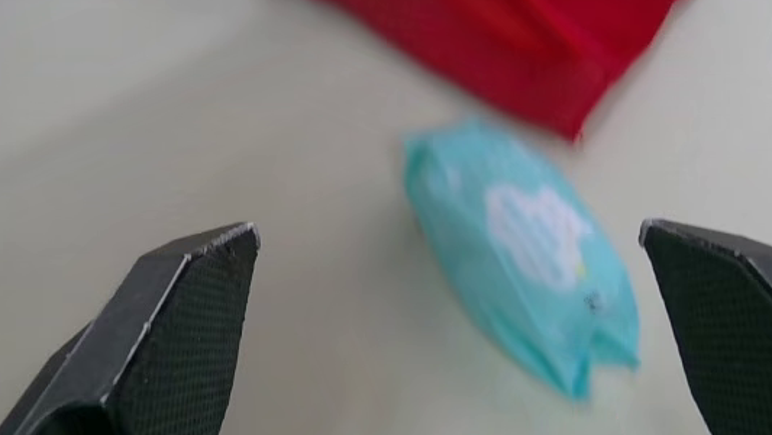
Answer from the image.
the teal wipes packet at (536,274) real-world length (cm) = 9.1
